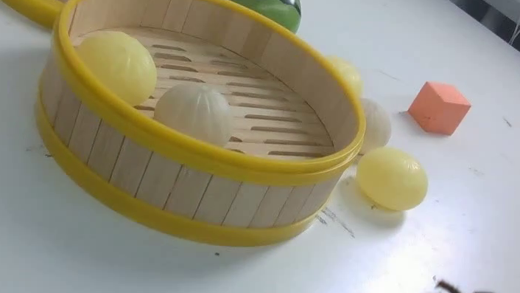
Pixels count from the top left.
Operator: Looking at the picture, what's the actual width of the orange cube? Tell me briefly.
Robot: Width-wise, the orange cube comes in at 0.046 m.
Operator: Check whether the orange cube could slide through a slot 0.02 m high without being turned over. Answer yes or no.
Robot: No.
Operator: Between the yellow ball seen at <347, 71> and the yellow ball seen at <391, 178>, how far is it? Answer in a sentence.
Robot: The vector from the yellow ball seen at <391, 178> to the yellow ball seen at <347, 71> has a length of 0.140 m.
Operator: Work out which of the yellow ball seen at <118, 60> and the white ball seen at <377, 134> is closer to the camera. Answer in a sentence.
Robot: Looking at the yellow ball seen at <118, 60> and the white ball seen at <377, 134>, what sits nearer the lens is the yellow ball.
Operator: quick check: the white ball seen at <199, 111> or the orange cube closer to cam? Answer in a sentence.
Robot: Out of the white ball seen at <199, 111> and the orange cube, closest to the camera is the white ball.
